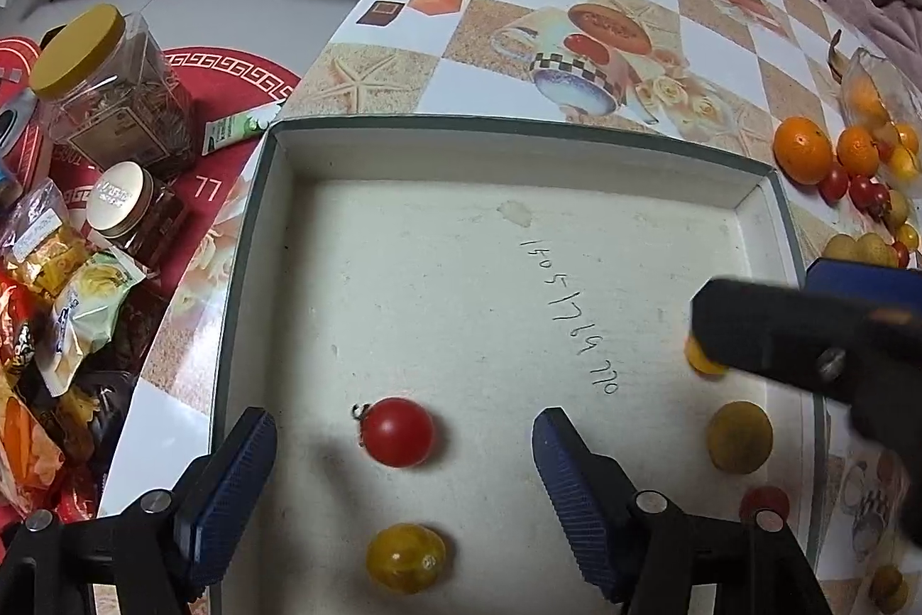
How far should the white tray located at column 393, row 270 move left/right, up/down and forward/back, in the camera's frame, to reach where the red cherry tomato located at column 397, row 430 is? [cm] Positive means right and down and forward. Return JSON. Answer: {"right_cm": 0, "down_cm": 5, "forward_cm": -4}
Would the red cherry tomato located at column 397, row 430 turn out too wide for fingers spreading to 4 cm? Return JSON. Answer: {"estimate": false}
